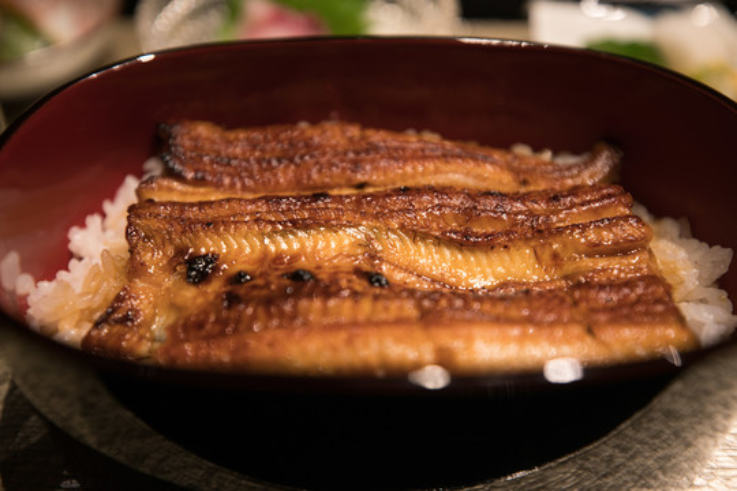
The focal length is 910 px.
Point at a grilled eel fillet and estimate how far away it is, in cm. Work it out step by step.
Location: (389, 283)
Opposite edges: (111, 304), (662, 283)
Apparent size = sqrt((662 - 111)**2 + (304 - 283)**2) = 551 px
Real size ~ 11.5 cm
Distance from the camera = focal length * real size / apparent size = 910 * 11.5 / 551 = 19.0 cm
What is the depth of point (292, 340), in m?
0.18
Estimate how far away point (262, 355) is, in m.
0.18
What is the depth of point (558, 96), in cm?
23.0
